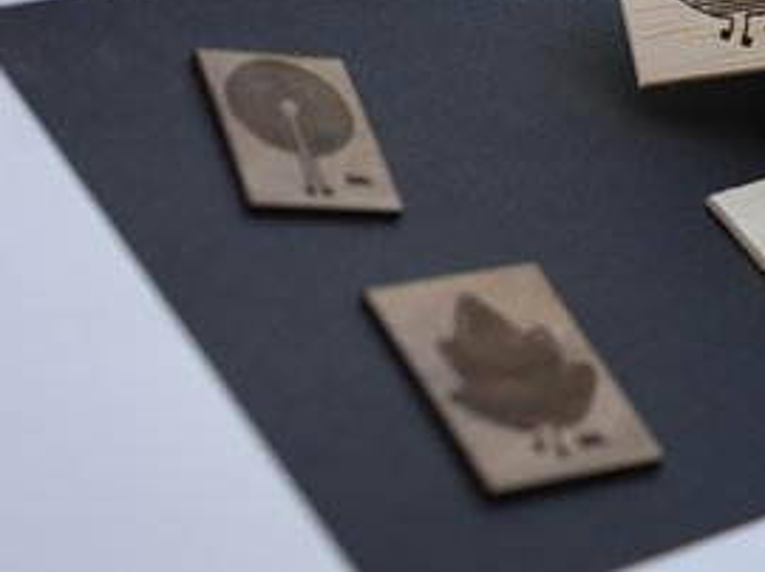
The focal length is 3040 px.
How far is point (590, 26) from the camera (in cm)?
77.1
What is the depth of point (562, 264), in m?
0.705
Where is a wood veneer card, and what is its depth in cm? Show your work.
Location: (514, 378)
Edges: (392, 284), (624, 468)
Size in pixels = √((624 − 392)² + (468 − 284)²) = 296 px
Actual size ≈ 6.5 cm
Distance from the camera = focal length × actual size ÷ size in pixels = 3040 × 6.5 ÷ 296 = 66.8 cm
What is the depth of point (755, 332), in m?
0.709
